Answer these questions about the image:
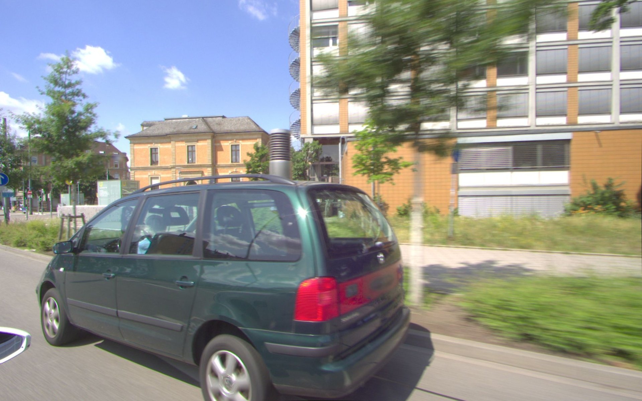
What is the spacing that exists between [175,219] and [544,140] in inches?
803

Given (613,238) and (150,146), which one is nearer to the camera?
(613,238)

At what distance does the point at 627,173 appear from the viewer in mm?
17192

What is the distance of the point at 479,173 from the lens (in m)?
18.8

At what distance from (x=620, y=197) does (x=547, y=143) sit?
431cm

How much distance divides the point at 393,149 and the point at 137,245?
3407 millimetres

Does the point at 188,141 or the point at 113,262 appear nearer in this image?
the point at 113,262

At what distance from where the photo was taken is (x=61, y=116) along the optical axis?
10.2 metres

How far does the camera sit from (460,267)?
7108 mm

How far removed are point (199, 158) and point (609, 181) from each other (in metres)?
43.4

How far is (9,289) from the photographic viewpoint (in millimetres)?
6240

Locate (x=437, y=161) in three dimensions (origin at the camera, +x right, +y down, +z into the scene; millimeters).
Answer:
(1539, -576, 4356)

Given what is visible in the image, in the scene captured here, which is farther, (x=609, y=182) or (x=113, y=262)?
(x=609, y=182)

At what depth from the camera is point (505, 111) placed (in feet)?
14.6

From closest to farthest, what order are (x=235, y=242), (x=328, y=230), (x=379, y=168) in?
(x=328, y=230) → (x=235, y=242) → (x=379, y=168)

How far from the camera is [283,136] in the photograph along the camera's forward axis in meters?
13.6

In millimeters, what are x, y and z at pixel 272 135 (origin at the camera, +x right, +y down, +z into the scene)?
(-2030, -2845, 13670)

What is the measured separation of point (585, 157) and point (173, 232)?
70.1ft

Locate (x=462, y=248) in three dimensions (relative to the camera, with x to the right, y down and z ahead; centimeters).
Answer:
(402, 115, 932)

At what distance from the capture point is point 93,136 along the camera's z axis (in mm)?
10680

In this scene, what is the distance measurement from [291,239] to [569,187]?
20.5m

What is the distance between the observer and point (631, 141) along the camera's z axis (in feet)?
56.3

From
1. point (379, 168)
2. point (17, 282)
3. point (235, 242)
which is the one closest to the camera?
point (235, 242)
